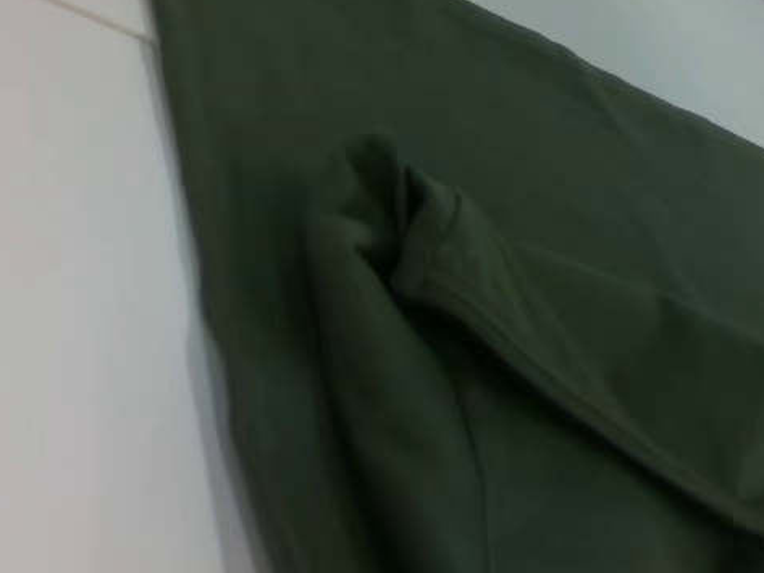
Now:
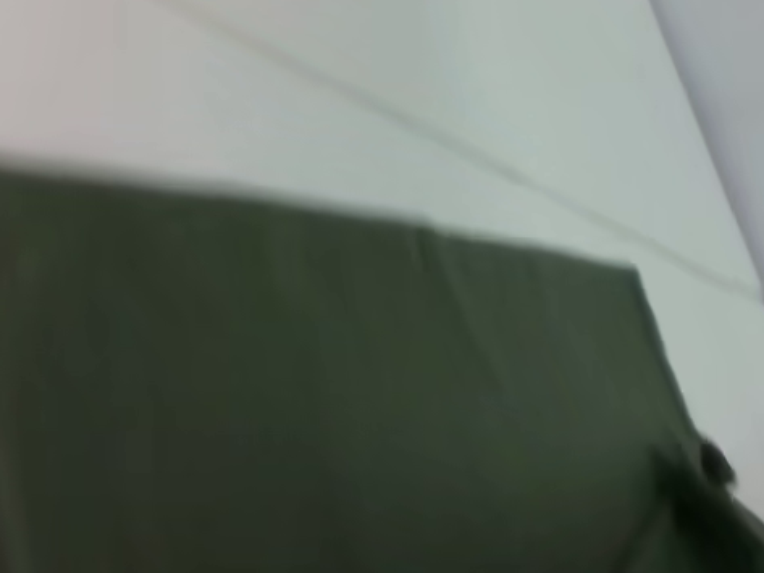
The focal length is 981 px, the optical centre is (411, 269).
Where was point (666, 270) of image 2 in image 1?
out of view
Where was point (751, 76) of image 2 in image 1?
out of view
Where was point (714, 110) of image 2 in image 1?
out of view
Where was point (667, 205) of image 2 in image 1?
out of view
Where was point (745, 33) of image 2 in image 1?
out of view
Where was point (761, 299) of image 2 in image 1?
out of view
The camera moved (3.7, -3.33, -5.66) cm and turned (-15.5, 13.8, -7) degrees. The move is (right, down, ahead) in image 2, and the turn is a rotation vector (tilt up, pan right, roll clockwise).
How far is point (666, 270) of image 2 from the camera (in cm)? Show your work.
In image 1: out of view, so can't triangulate
Depth ≈ 77.3 cm
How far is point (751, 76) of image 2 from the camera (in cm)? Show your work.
In image 1: out of view, so can't triangulate
Depth ≈ 102.5 cm
